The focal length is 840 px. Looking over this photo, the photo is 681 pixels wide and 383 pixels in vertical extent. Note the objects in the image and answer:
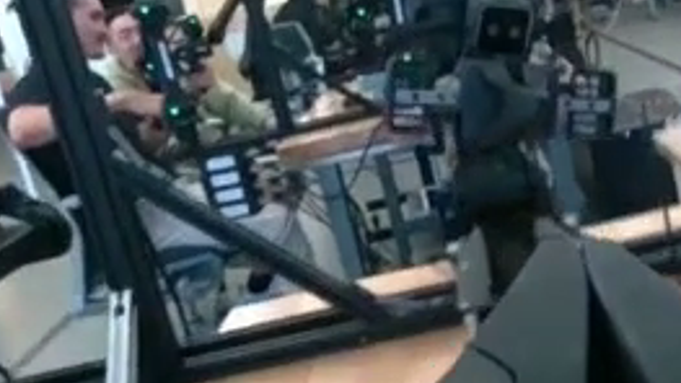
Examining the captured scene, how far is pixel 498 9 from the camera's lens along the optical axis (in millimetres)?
654

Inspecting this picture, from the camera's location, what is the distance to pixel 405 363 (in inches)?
32.35

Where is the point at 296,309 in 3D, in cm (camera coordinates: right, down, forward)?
(-4.5, 13.4, 99.3)

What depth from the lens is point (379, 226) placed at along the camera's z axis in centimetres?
224.5

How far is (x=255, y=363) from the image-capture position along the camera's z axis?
0.909 meters

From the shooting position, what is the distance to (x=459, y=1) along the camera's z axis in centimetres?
68.3

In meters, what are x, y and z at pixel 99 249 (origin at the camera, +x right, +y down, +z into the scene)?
(-0.224, 0.054, 0.857)

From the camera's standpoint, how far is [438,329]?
884mm

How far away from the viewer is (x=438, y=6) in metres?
0.694

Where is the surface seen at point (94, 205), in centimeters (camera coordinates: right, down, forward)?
(-22.8, 1.2, 85.0)

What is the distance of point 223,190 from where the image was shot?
241.4 centimetres

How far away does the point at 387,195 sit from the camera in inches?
86.36
